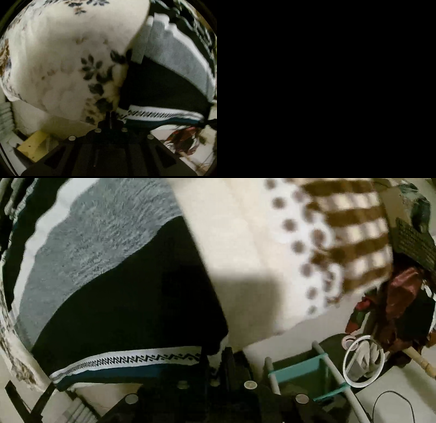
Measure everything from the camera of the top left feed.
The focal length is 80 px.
Q1. Check: the spot at pixel [74, 137] nearer than 3.9 cm to camera? Yes or no?
A1. no

Q2. What's the z-distance of the spot at pixel [78, 139] from the camera? Give it in cm. Digits only.
A2. 6.3

Q3. How far away from the viewer does the spot at pixel [65, 26] sit? Give it in cm. Digits only.
A3. 6.8

